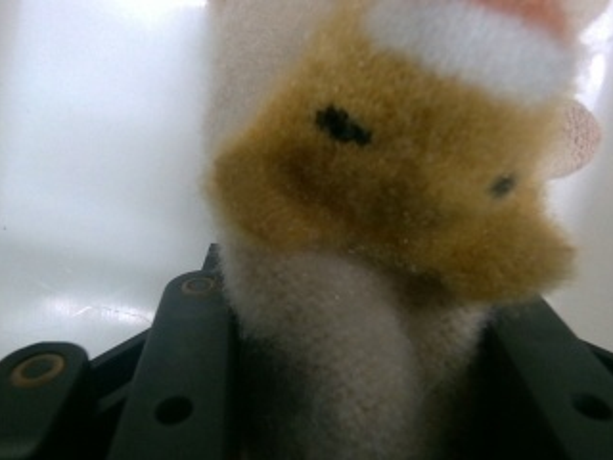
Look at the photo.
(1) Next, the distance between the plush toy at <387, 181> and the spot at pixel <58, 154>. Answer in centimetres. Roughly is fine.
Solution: 8 cm.
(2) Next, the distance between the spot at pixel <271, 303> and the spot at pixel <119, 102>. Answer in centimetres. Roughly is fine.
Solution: 7 cm.
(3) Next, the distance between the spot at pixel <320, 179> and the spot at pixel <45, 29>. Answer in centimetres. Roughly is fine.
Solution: 8 cm.
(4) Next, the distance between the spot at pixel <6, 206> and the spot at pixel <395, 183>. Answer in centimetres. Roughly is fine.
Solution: 9 cm.
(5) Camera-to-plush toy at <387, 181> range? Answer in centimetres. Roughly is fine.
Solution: 6 cm.
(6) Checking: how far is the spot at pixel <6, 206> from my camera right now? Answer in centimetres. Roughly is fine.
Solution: 10 cm.
